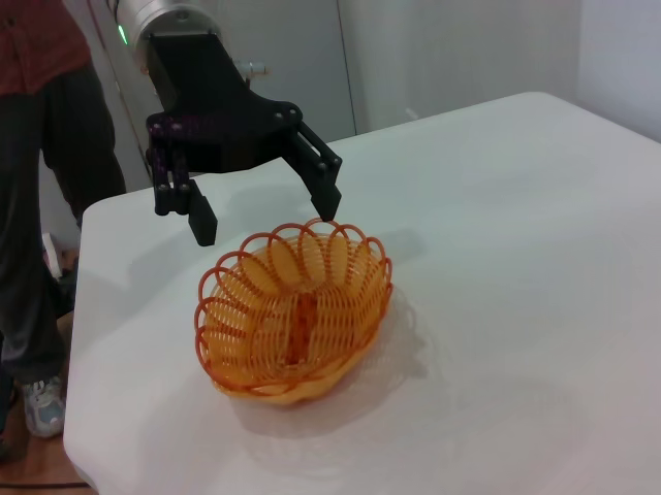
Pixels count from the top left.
From the dark floor at (26,477) to the pale sneaker at (41,407) it is 16.4 cm.
Relative to the camera, the spot at pixel (82,302) sits at a depth of 55.8 cm.
Straight-line distance, the spot at pixel (408,226) to the grey door panel at (294,62): 147.0 cm.
